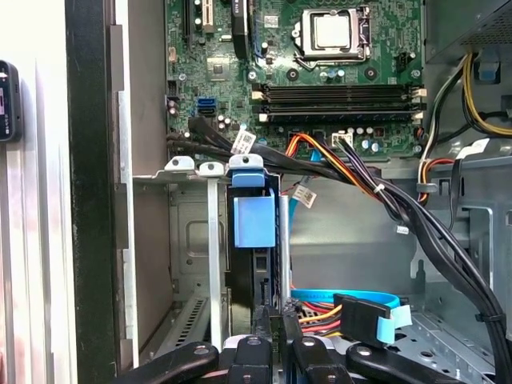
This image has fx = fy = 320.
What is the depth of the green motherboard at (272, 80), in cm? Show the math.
Real size ≈ 24.3 cm
Endpoints: (167, 80), (422, 80)
Size in pixels = 422 − 167 = 255 px
Depth = focal length × real size / size in pixels = 320 × 24.3 / 255 = 30.5 cm
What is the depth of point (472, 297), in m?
0.196
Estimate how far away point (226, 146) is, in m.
0.238
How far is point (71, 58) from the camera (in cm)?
14.4
